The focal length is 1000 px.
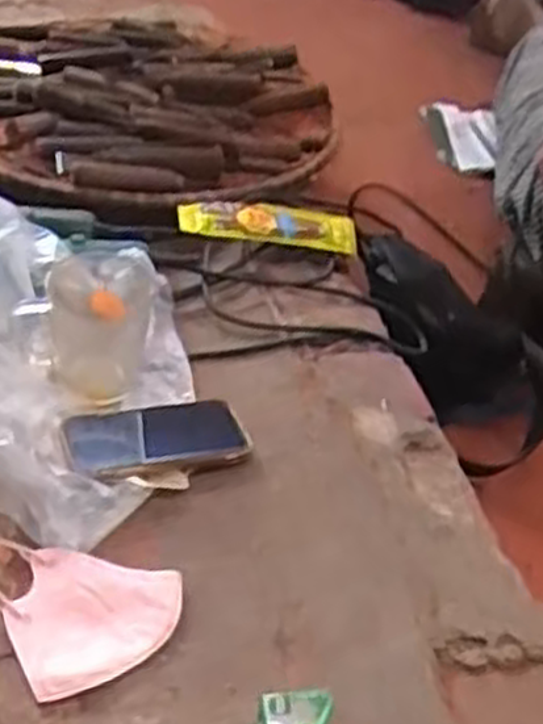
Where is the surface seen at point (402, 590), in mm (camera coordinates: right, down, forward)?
(90, 158, 681)

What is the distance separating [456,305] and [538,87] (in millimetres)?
350

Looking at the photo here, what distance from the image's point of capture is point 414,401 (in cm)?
84.9

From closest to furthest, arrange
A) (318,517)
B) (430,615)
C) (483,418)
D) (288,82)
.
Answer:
(430,615)
(318,517)
(483,418)
(288,82)

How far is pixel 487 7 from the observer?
158.1 cm

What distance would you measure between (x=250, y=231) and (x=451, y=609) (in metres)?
0.45

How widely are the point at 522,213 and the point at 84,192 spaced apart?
17.09 inches

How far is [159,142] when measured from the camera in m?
1.06

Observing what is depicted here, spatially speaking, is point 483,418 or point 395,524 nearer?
point 395,524

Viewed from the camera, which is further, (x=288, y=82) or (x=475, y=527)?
(x=288, y=82)

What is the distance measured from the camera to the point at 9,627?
2.072 ft

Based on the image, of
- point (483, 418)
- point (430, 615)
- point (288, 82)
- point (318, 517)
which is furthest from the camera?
point (288, 82)

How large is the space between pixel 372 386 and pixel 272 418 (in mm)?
93

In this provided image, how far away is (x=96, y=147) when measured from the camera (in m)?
1.02

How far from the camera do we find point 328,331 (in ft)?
2.98

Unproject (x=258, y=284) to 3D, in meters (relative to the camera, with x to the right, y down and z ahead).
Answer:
(-0.014, -0.070, 0.953)

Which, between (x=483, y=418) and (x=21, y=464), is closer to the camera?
(x=21, y=464)

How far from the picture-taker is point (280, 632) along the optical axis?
25.78 inches

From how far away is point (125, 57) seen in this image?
1.21m

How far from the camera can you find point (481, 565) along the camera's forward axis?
71.5 centimetres

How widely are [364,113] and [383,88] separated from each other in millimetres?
106

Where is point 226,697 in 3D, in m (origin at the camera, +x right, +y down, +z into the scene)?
(-0.028, 0.213, 0.614)

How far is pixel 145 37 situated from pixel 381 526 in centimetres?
75.5
